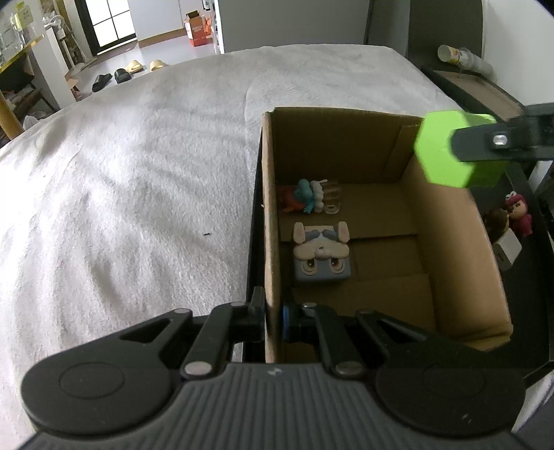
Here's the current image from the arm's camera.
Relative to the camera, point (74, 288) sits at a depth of 8 inches.
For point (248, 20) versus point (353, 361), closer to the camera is point (353, 361).
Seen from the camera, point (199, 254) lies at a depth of 9 inches.
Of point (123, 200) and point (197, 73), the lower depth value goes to point (123, 200).
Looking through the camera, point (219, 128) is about 13 inches away.
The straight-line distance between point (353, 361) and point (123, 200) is 11 inches.
